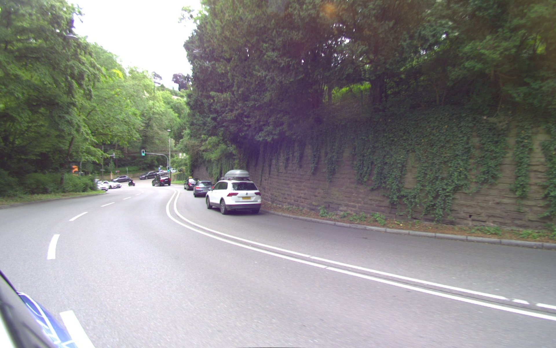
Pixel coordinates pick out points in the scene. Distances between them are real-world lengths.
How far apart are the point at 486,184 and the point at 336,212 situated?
498 centimetres

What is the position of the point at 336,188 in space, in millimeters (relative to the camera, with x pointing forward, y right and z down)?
(11522, 2504, 619)

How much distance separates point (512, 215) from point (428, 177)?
223 cm

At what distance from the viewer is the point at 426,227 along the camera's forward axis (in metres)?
8.63

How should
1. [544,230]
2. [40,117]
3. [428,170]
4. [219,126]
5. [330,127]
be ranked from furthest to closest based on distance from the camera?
[40,117], [219,126], [330,127], [428,170], [544,230]

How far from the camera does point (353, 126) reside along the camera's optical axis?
11.0 meters

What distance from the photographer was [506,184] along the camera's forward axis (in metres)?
7.66

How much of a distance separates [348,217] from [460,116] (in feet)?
15.5

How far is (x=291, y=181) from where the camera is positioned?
14069 millimetres

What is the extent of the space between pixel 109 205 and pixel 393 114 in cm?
1595

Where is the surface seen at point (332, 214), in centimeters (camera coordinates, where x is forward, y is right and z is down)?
(1135, 231, 158)

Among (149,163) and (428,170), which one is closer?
(428,170)

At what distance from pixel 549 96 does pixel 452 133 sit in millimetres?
2200

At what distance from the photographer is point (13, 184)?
18.6m

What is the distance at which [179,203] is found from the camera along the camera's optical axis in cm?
1956

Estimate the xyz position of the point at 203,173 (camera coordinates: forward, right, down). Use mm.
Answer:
(46796, -11418, 65)

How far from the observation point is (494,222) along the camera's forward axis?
7.75m

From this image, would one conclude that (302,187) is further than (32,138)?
No

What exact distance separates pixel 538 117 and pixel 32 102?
2520 cm

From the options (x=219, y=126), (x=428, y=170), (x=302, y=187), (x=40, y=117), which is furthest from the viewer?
(x=40, y=117)

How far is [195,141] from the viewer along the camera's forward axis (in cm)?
4752

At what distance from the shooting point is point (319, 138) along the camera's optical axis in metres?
12.4

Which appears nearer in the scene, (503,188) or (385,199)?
(503,188)
